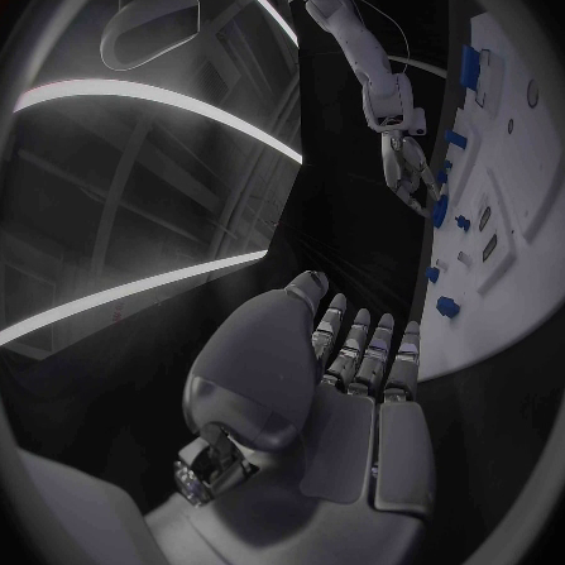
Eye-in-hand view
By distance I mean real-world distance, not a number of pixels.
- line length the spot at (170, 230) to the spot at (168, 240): 0.11 m.
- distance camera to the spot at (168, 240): 1.94 m.
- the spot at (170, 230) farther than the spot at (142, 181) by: 0.49 m.
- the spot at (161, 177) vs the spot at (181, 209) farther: The spot at (181, 209).
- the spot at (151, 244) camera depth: 1.77 m.
